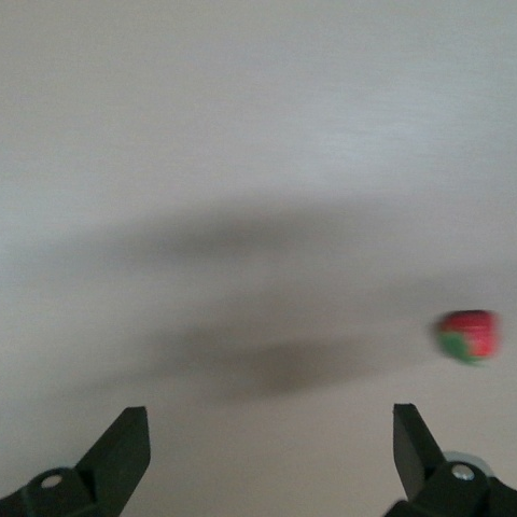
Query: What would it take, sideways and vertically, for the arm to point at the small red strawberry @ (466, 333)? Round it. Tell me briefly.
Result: Translate 0.11 m right and 0.01 m up.
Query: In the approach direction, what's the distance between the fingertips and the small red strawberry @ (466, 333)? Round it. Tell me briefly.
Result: Roughly 0.08 m ahead of the tips.
